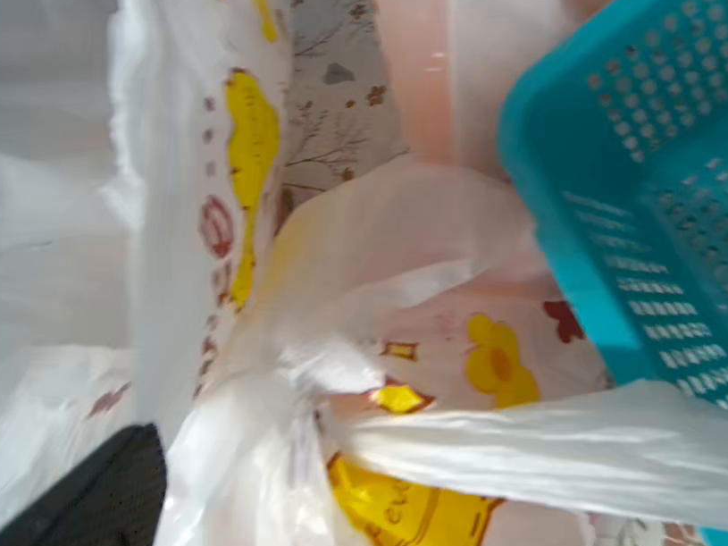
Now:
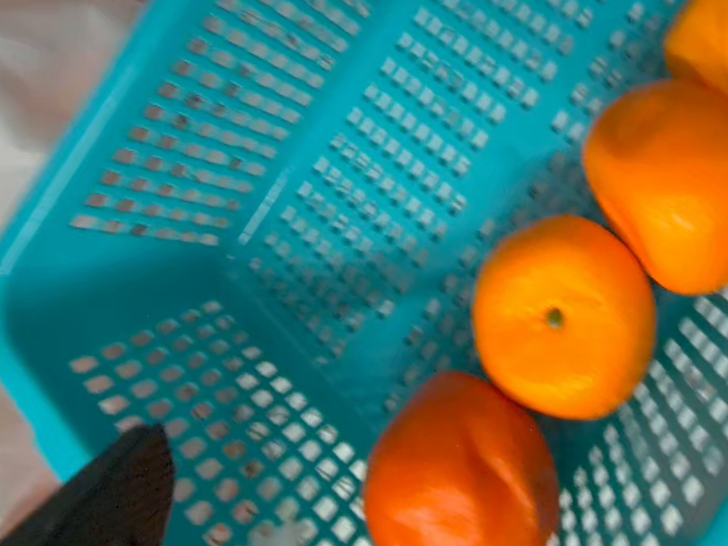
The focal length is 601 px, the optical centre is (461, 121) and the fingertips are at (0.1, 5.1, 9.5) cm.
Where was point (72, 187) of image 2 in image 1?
[603, 47]
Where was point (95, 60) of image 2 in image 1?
out of view
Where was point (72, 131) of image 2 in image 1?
[618, 2]
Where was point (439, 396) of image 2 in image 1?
out of view
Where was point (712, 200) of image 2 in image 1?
out of view
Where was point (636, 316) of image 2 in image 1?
out of view
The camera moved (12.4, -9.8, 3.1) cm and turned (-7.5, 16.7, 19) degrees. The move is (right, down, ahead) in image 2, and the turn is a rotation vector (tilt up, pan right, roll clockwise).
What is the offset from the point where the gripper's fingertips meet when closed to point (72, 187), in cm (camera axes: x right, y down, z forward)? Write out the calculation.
Same point in image 1: (603, 47)
Lens distortion: small
With the camera's turn undone = (603, 47) rotated by (7.5, -16.7, -19) degrees = (384, -46)
Shift in x = 384 − 72 = 312 px
Pixels from centre = 384 − 461 = -77 px
Depth = (focal length × move right − pixels from centre × move ahead) ÷ shift = (601 × 12.4 − (-77) × 3.1) ÷ 312 = (7452.4 − (-238.7)) ÷ 312 = 7691.1 ÷ 312 = 24.7 cm
Right of the camera ≈ -16.0 cm
Down from the camera ≈ 2.5 cm
Offset = (right, down, depth) − fingertips = (-16.0, 2.5, 24.7) − (0.1, 5.1, 9.5) = (-16.1, -2.6, 15.2) cm
Would closing now pinch that exact spot? no
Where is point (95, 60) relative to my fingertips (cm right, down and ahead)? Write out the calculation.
Same point in image 1: out of view, so can't triangulate
Depth ≈ 27.2 cm
Right of the camera ≈ -16.6 cm
Down from the camera ≈ -2.6 cm
Offset = (right, down, depth) − fingertips = (-16.6, -2.6, 27.2) − (0.1, 5.1, 9.5) = (-16.7, -7.7, 17.7) cm
Would closing now pinch that exact spot? no
